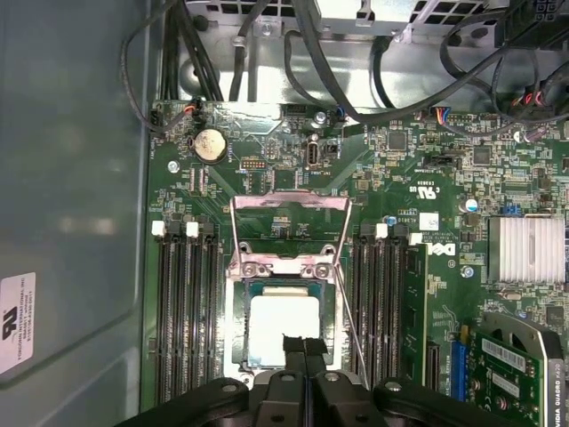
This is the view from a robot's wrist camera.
[request] what depth is the motherboard at <400, 170> at
[reply] Close to 23.8 cm.
[request] What's the distance from my viewpoint to the load plate at <289, 233>?
[reply] It's about 23.4 cm away.
[request] Checking: how far is the thin lever at <353, 330> from my camera right now?
[reply] It's roughly 22.9 cm from the lens.
[request] what depth is point <380, 55> at
[reply] The depth is 24.9 cm.
[request] Find the depth of point <212, 367>.
[reply] Around 22.8 cm.
